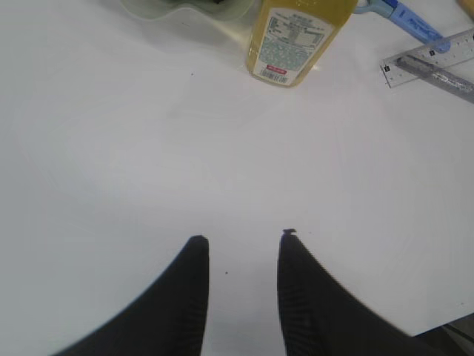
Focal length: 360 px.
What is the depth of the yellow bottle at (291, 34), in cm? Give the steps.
Real size ≈ 5.4 cm
Edges: (255, 22), (327, 46)
Apparent size = sqrt((327 - 255)^2 + (46 - 22)^2) = 76 px
Distance = focal length * real size / apparent size = 360 * 5.4 / 76 = 25.6 cm
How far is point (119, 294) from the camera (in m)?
0.32
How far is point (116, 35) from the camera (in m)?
0.34
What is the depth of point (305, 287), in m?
0.09
